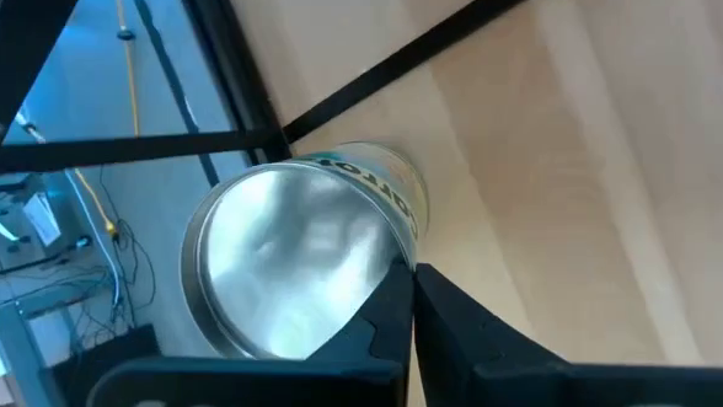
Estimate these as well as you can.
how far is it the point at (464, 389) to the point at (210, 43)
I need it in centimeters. ~24.0 centimeters.
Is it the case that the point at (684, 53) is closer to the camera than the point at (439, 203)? Yep.
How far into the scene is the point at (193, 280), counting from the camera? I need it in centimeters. ~12.4 centimeters.
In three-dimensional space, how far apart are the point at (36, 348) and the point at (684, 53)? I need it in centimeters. ~302.2 centimeters.
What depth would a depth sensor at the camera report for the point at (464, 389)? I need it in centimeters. ~6.3 centimeters.
